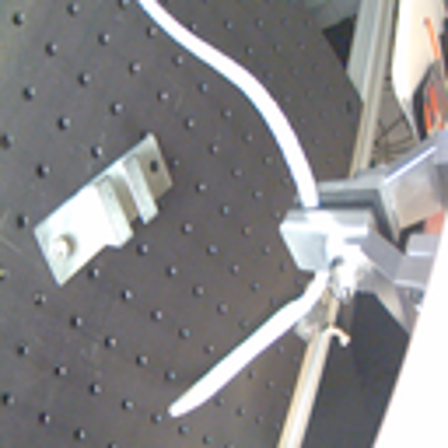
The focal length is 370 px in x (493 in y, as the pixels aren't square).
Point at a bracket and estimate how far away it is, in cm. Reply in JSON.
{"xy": [103, 215], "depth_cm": 19.9}
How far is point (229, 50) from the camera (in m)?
0.280
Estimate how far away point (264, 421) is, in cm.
31.2
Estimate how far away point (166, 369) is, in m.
0.250
